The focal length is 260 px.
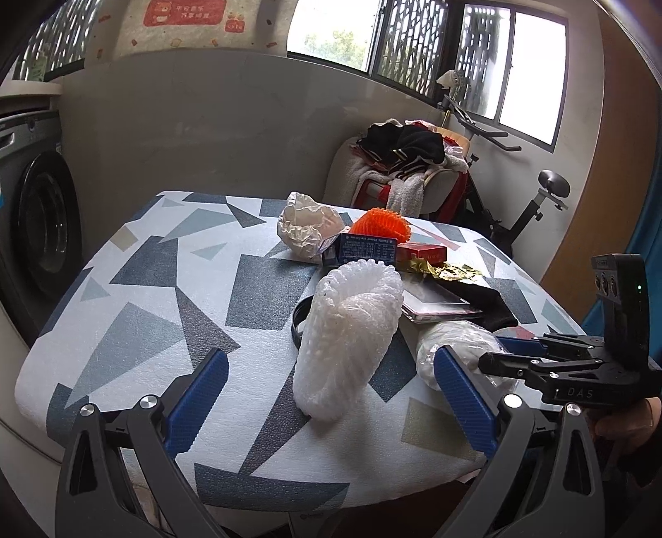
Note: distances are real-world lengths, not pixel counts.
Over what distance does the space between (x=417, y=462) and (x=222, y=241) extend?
404 millimetres

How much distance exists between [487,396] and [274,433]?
166mm

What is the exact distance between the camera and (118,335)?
0.662 ft

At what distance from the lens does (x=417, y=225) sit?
613mm

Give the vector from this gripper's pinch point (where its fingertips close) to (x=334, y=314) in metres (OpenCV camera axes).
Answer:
(0.003, -0.014, 0.005)

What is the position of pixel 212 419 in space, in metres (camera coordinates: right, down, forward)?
(-0.097, 0.119, 0.170)

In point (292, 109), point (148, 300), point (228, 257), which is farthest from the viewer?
point (292, 109)

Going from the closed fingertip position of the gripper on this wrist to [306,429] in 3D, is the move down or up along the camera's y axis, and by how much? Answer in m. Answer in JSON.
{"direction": "down", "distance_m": 0.092}

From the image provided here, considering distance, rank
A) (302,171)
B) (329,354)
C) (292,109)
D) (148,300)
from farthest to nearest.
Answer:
(302,171) > (292,109) > (148,300) > (329,354)

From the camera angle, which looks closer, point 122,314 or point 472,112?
point 122,314

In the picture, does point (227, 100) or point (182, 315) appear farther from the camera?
point (227, 100)

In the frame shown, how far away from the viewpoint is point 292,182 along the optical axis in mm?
1245

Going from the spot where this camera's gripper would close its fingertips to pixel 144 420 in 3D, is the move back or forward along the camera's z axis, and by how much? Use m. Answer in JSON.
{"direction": "back", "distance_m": 0.075}

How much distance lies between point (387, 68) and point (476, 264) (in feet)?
5.125

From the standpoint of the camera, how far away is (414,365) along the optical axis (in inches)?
10.08

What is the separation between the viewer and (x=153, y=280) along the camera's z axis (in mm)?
283

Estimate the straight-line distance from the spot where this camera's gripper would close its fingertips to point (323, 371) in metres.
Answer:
0.029

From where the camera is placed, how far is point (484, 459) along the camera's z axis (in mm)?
167

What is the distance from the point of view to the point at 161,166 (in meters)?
0.821

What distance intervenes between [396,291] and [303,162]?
1219 millimetres

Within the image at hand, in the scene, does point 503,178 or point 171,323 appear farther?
point 503,178

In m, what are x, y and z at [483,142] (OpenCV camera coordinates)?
(1.057, -0.910, 1.339)

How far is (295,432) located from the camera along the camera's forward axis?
178 millimetres

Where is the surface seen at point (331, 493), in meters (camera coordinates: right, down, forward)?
(0.002, 0.165, 0.140)

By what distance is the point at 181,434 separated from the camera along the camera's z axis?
6.4 cm

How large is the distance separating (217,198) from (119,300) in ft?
1.218

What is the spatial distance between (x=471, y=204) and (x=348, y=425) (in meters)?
1.534
